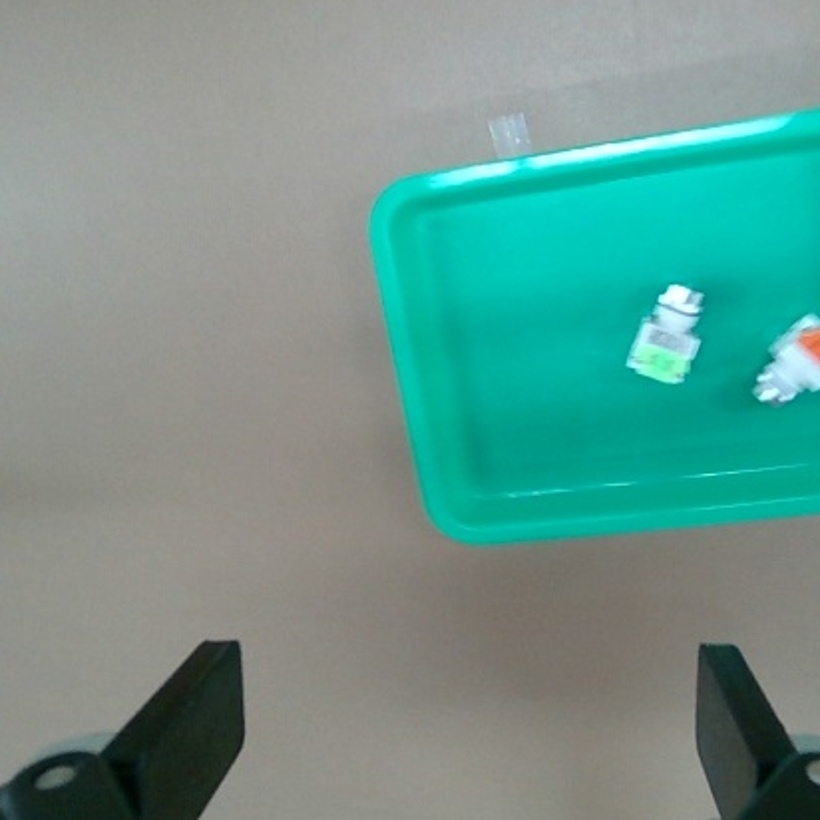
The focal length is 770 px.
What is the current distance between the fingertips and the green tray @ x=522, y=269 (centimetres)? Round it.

About 39 cm straight-line.

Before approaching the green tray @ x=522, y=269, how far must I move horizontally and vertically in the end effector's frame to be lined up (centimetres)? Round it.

The gripper should go 1 cm to the right and 10 cm up.

